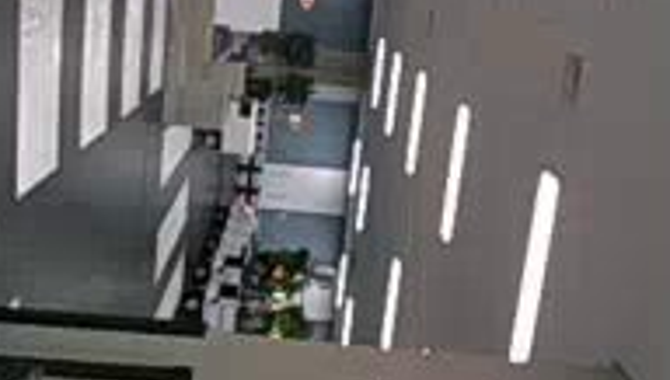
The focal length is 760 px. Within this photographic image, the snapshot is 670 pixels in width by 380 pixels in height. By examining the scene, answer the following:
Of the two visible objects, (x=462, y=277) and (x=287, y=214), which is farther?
(x=287, y=214)

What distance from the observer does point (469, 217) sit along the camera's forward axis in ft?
20.83

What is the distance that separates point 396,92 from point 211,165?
9.560 ft

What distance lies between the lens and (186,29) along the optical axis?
6946 mm

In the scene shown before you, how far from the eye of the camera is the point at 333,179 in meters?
13.58

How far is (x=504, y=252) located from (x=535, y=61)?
132.0 centimetres

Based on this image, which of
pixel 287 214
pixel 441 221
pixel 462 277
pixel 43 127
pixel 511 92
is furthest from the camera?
pixel 287 214

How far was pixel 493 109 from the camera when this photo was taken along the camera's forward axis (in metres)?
5.85

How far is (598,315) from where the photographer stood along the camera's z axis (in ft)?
12.13

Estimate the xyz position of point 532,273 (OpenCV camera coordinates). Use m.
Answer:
(1.183, 0.499, 4.595)

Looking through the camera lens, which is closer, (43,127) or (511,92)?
(43,127)

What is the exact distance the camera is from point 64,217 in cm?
399.2

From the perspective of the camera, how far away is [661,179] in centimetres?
319.0

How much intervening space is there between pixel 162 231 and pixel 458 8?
361.5cm

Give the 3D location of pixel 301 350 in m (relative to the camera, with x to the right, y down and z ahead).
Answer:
(-0.144, 0.688, 3.308)

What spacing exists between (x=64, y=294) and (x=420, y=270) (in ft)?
15.03

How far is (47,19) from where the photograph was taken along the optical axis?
3.35m

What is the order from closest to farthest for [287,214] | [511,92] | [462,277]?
[511,92], [462,277], [287,214]

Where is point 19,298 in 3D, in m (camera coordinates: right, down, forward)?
(-1.431, 0.488, 3.440)

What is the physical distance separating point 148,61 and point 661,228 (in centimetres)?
402.0

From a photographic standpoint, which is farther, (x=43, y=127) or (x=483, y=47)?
(x=483, y=47)

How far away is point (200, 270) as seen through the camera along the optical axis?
1022.9 cm

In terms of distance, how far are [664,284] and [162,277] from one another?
17.864 ft
